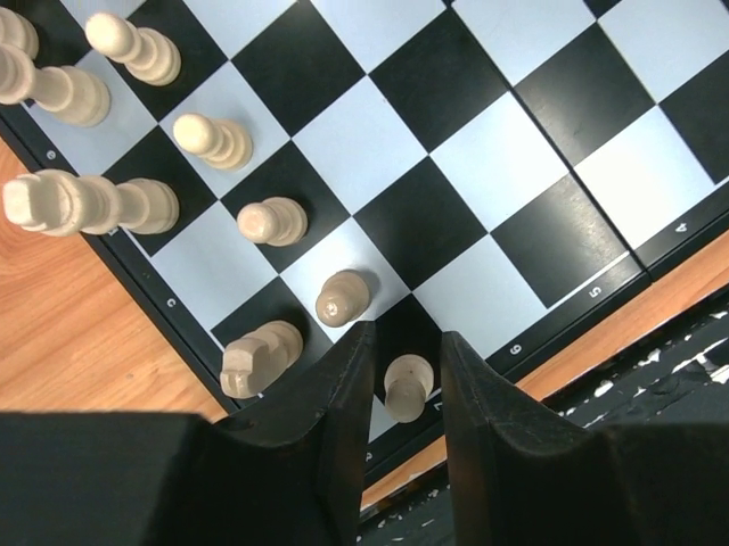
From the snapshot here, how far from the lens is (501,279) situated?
0.513ft

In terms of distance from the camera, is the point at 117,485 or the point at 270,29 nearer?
the point at 117,485

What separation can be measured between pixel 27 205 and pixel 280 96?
3.04 inches

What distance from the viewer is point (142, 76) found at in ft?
0.52

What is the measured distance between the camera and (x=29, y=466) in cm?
3.4

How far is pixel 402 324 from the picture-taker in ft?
0.54

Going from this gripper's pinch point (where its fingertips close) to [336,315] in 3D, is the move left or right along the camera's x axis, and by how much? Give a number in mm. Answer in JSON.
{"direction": "left", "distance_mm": 20}

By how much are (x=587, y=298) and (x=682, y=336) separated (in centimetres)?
4.6

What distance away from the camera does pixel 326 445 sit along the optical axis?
0.07 m

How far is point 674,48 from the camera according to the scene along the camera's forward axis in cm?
14.0

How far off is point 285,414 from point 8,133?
6.20 inches

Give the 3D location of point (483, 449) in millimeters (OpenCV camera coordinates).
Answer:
(15, 22, 59)

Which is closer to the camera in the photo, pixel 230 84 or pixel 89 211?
pixel 89 211

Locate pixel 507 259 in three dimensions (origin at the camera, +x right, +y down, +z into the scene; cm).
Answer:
(4.6, -0.4, 15.5)

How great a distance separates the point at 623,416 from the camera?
172mm

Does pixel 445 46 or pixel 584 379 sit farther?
pixel 584 379

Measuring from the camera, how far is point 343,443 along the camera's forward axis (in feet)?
0.27

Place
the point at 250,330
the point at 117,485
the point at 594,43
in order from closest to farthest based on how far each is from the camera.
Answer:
the point at 117,485 → the point at 594,43 → the point at 250,330

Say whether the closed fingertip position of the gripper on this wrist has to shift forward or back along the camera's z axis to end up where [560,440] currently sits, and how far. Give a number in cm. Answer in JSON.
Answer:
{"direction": "back", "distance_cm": 8.3}

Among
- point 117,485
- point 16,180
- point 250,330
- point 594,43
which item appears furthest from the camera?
point 250,330

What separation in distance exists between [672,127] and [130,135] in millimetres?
173

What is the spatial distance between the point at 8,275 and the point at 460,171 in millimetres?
176

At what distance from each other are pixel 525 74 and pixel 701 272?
93 mm

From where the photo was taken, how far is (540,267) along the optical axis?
0.506 feet

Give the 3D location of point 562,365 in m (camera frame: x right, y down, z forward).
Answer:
(0.072, 0.034, 0.172)

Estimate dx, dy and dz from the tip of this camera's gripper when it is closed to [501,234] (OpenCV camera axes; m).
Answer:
(0.031, -0.032, 0.006)

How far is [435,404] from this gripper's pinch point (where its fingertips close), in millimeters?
32
